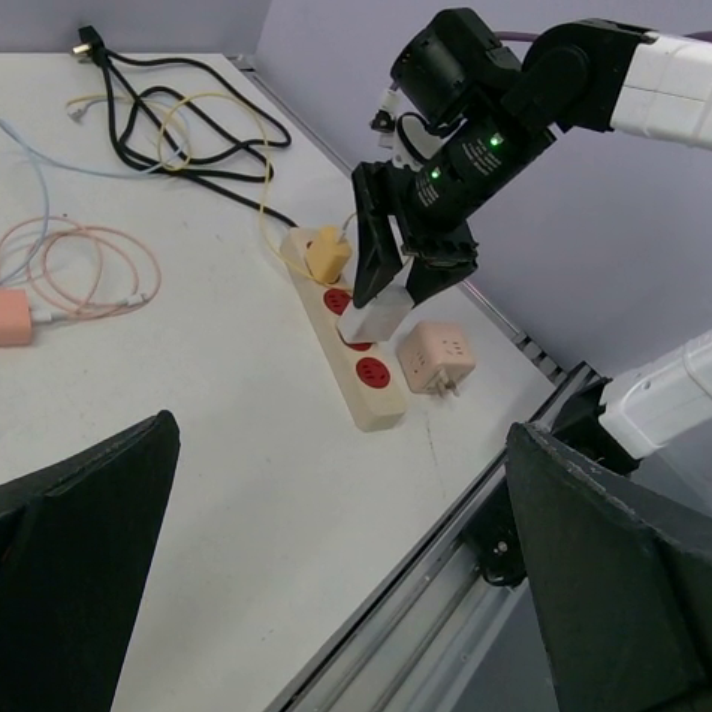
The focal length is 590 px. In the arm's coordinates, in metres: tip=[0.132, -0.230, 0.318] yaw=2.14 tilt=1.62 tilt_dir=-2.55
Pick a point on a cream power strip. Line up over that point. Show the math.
Cream power strip: at (377, 407)
Going straight down, the gripper lands at: (122, 696)
Error right in the image ~ 0.158 m
Error up in the image ~ 0.258 m
Image right, in the arm's axes = (cos(yaw), sin(yaw)) = (cos(2.14), sin(2.14)) = (-0.539, 0.842)
Image up, in the arm's axes = (-sin(yaw), cos(yaw)) = (-0.842, -0.539)
Move = error right * image right + error up * image up = 0.158 * (-0.539, 0.842) + 0.258 * (-0.842, -0.539) = (-0.302, -0.006) m
Target = tip + move = (0.132, -0.230) + (-0.302, -0.006) = (-0.170, -0.236) m
Length of the move = sqrt((-0.302)**2 + (-0.006)**2) = 0.302 m
Lined up before moving (within 0.02 m)? 0.302 >= 0.02, so no
